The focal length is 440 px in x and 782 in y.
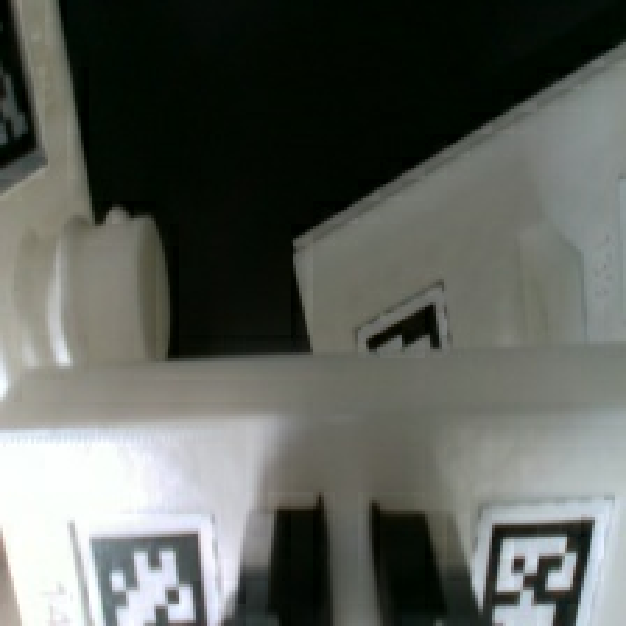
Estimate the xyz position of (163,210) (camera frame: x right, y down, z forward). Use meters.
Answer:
(-0.044, -0.016, 0.126)

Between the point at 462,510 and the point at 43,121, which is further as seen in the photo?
the point at 43,121

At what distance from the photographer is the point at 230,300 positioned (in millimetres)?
133

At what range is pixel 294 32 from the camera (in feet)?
0.386

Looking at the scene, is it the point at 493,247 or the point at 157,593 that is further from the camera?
the point at 493,247

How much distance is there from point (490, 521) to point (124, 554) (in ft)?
0.201

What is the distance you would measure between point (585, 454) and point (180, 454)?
0.212 feet

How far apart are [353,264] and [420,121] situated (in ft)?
0.096

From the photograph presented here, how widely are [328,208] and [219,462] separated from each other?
0.067 metres

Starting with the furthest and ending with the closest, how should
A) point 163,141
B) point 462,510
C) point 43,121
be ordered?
point 163,141, point 43,121, point 462,510

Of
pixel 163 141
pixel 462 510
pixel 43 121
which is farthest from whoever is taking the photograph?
pixel 163 141

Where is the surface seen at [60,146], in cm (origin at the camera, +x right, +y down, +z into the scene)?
(-6.1, -2.1, 10.5)

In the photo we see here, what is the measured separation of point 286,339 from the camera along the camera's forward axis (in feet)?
0.445

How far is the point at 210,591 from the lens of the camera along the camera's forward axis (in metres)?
0.077

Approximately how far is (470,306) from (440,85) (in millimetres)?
36

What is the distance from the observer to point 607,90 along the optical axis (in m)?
0.119

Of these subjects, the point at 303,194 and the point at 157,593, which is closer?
the point at 157,593

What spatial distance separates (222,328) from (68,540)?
65 millimetres

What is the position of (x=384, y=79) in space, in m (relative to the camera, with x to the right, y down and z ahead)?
(0.018, -0.035, 0.121)

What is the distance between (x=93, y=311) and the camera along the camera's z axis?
0.291ft

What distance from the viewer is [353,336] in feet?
0.412

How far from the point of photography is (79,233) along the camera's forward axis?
0.092m

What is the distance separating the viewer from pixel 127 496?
0.236 ft
